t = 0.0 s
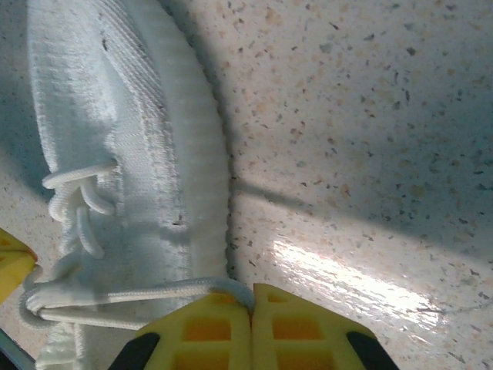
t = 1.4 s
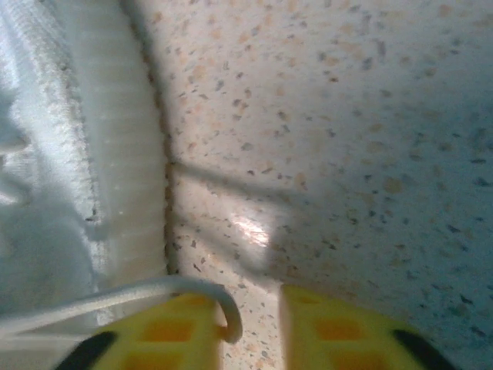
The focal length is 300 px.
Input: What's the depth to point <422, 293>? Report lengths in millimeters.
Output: 77 mm
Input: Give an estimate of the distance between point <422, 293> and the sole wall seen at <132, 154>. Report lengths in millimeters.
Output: 94 mm
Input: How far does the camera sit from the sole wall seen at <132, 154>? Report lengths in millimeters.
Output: 99 mm
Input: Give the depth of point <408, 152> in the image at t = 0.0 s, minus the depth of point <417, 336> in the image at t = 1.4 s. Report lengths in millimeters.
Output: 40 mm
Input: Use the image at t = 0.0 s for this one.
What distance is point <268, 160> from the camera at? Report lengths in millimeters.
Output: 128 mm
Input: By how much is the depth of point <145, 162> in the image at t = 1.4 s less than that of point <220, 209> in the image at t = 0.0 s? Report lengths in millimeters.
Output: 30 mm
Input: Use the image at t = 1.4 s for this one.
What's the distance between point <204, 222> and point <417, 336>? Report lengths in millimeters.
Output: 73 mm
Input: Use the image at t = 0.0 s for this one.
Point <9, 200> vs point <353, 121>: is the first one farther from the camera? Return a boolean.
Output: True
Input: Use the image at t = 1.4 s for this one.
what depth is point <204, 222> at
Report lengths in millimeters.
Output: 111 mm
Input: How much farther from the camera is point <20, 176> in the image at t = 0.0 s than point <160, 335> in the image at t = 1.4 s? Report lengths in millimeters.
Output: 172 mm
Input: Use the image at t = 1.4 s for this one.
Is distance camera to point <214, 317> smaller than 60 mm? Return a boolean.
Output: False
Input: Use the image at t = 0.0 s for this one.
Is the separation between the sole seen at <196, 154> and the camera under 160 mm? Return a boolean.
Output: True
